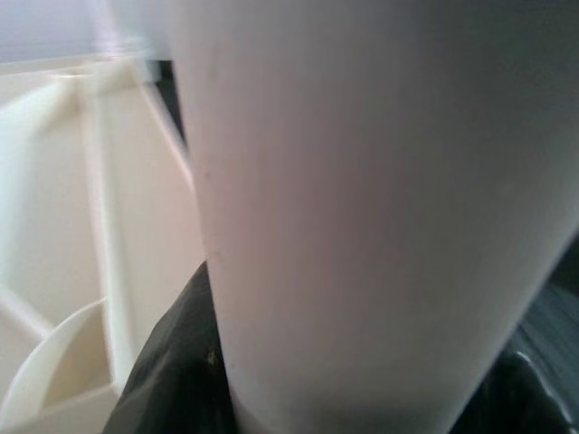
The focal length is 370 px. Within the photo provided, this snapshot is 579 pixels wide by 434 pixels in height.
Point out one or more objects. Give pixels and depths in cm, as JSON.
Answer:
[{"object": "leg", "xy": [363, 227], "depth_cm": 4.9}]

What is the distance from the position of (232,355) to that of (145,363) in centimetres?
1.4

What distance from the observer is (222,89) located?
0.162ft

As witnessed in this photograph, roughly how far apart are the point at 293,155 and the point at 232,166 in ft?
0.03

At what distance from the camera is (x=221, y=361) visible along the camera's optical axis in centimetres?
6.0

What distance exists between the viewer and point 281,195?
51mm

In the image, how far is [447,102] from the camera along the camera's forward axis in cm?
4.2

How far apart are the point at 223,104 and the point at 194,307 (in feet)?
0.12

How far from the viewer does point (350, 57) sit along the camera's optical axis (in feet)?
0.14

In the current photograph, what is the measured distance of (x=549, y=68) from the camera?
40 mm

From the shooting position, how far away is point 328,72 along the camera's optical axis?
0.04m

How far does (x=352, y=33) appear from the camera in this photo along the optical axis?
0.04 m

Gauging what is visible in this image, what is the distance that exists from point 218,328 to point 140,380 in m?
0.01

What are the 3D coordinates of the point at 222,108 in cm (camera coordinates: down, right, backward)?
(-1.4, -0.9, -5.1)

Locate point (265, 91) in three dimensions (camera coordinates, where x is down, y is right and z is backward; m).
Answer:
(-0.015, -0.003, -0.046)
